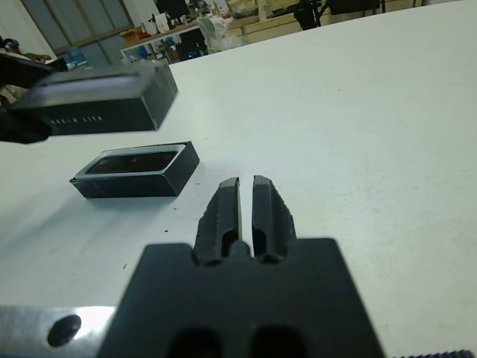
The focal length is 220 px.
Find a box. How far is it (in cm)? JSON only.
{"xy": [153, 171], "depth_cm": 17.2}
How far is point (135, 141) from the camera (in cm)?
29.0
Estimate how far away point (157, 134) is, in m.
0.289
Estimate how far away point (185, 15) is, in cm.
330.2
